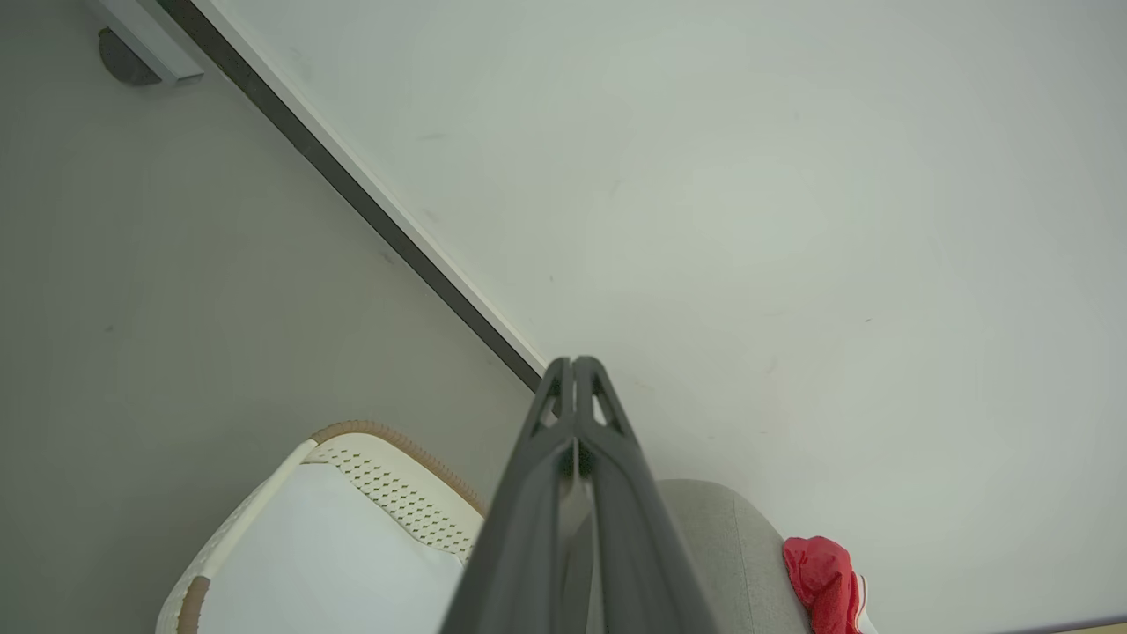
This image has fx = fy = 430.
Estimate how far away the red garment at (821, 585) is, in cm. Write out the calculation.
Physical size ≈ 8.3 cm
Opposite edges: (795, 593), (856, 576)
Apparent size = √((856 − 795)² + (593 − 576)²) = 63 px
Depth = focal length × physical size ÷ apparent size = 430 × 8.3 ÷ 63 = 56.7 cm
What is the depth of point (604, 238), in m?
0.677
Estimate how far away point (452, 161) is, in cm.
63.6
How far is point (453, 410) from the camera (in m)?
0.705
